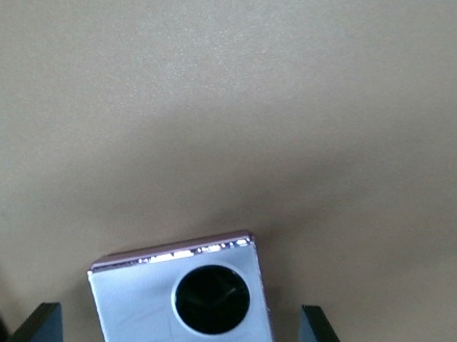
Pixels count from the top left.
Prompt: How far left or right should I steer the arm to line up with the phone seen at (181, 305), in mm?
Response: Left 1 mm.

